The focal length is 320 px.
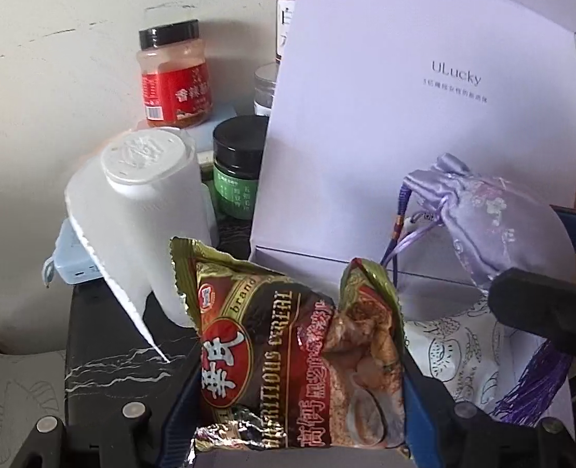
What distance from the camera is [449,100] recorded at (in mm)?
171

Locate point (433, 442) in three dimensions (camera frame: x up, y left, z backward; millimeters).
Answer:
(-52, -36, -61)

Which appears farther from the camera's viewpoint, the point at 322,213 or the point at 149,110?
the point at 149,110

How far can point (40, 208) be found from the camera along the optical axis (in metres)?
0.358

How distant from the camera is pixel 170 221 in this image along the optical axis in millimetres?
154

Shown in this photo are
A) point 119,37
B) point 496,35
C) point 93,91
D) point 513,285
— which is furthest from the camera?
point 93,91

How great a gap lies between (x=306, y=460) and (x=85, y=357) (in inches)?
7.06

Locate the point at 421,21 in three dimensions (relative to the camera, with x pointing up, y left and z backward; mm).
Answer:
(145, -87, -166)

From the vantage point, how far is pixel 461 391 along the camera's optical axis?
0.475ft

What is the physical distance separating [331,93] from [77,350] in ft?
0.866

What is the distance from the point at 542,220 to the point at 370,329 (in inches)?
2.72

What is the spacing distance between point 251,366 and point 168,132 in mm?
143

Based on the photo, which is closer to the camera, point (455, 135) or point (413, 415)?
point (413, 415)

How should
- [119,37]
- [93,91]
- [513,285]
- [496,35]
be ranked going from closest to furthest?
[513,285]
[496,35]
[119,37]
[93,91]

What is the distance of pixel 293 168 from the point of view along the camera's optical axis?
0.193 metres

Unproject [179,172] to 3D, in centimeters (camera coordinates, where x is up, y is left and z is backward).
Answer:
(3.0, 5.2, -14.6)

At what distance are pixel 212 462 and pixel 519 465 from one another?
0.547 feet

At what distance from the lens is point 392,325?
0.097m

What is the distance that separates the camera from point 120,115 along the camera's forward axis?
1.060 feet

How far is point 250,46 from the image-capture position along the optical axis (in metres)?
0.314

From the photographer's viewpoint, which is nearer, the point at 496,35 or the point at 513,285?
the point at 513,285

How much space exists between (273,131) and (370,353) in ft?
0.481

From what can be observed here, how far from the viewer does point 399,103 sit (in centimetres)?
17.7
